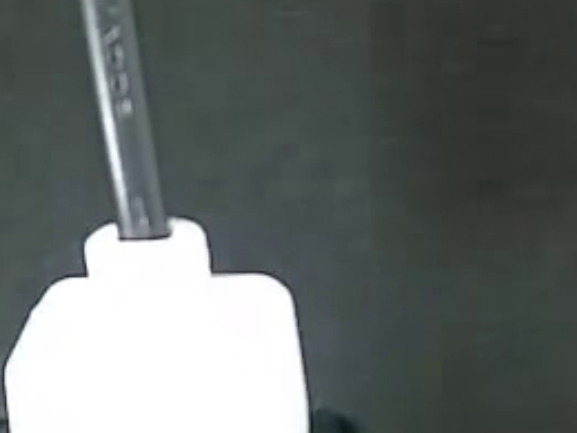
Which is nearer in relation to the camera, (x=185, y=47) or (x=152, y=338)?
(x=152, y=338)

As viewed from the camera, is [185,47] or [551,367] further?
[551,367]

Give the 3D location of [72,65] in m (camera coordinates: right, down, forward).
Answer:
(-0.041, -0.028, 0.191)

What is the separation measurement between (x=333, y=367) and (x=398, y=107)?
0.055 m

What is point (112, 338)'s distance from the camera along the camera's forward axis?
11.2 cm

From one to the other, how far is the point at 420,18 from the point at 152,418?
0.112 metres

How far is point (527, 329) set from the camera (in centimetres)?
21.3

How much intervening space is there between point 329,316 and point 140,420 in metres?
0.101

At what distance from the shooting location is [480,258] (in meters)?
0.208

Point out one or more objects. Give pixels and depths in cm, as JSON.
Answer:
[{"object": "white held socket", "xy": [158, 376], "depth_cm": 11.0}]

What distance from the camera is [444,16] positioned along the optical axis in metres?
0.197

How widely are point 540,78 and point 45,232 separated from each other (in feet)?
0.330

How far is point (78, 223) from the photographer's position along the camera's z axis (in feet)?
0.651

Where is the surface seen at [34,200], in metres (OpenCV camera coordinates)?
(-0.050, -0.003, 0.197)

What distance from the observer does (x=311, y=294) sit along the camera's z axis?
0.207 meters

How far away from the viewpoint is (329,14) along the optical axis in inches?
7.64

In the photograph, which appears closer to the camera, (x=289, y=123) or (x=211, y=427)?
(x=211, y=427)

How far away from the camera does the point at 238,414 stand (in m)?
0.111
